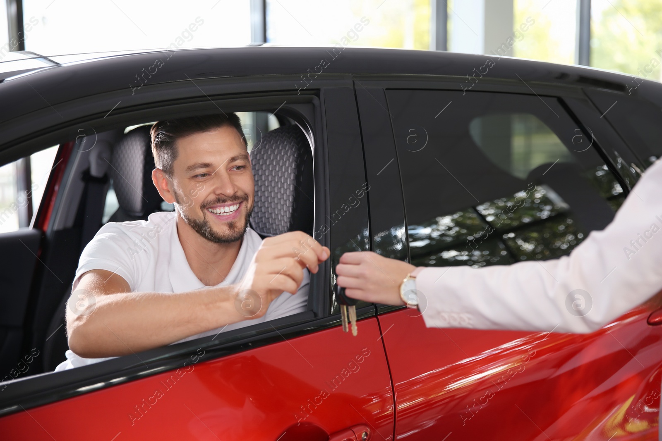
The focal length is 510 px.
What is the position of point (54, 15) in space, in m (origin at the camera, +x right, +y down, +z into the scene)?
(-1.76, -1.31, 3.28)

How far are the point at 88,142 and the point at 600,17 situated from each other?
6478 millimetres

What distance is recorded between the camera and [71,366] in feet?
3.79

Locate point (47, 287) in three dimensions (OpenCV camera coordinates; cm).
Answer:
(-91, 21, 165)

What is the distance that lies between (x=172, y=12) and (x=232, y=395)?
11.5 feet

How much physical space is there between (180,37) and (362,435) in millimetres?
1538

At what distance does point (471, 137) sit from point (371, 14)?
4.22m

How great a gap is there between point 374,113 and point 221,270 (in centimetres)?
60

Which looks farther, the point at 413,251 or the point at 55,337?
the point at 55,337

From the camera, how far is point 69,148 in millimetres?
1777

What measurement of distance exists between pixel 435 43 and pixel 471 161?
15.2 ft

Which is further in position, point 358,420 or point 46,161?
point 46,161

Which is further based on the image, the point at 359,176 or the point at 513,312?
the point at 359,176

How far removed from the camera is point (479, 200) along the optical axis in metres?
1.23

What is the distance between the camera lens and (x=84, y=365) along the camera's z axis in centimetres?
85

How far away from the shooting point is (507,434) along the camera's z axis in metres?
1.11

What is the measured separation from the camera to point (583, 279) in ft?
2.67

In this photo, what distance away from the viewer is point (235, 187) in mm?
1275

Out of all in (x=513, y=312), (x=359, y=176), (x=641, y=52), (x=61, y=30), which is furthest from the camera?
(x=641, y=52)

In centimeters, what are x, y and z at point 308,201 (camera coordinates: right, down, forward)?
(-5, -4, 122)

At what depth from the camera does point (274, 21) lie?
4.39m

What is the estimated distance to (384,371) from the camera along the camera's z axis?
3.30ft

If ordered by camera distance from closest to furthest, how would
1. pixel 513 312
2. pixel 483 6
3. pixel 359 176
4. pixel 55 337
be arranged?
pixel 513 312
pixel 359 176
pixel 55 337
pixel 483 6
